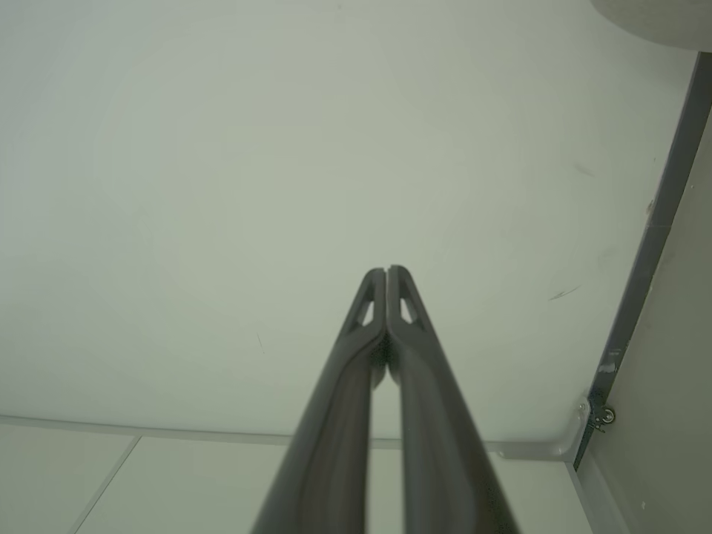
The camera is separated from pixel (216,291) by 83.5 cm.
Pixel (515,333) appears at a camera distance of 83.2 cm.
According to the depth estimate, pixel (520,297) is 78.9 cm from the camera.
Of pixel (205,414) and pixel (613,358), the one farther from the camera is pixel (205,414).
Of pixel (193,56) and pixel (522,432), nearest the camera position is pixel (193,56).
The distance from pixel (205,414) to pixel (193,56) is 87.8 cm.
